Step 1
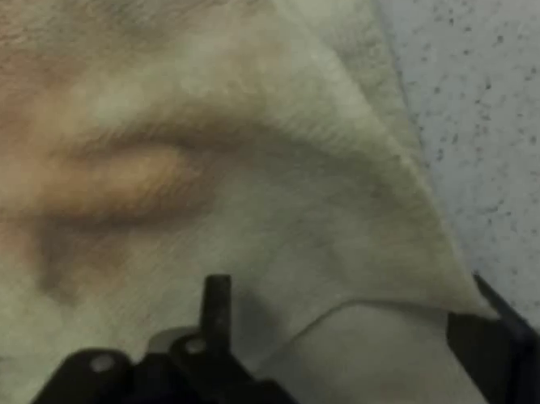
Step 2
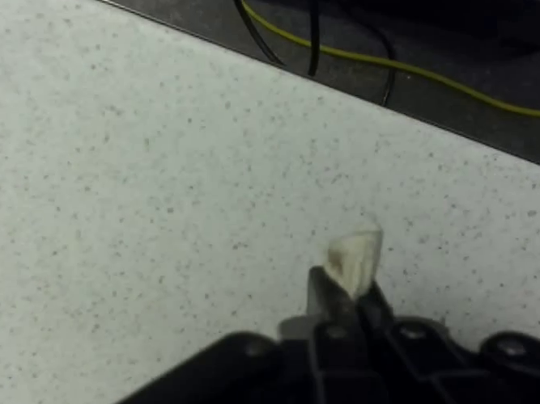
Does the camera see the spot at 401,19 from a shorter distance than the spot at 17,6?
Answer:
No.
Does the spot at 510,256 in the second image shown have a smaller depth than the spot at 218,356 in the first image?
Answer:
No.
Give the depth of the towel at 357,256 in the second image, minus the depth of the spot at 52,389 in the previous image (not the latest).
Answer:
0.064 meters.
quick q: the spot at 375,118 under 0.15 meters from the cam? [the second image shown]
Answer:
No.
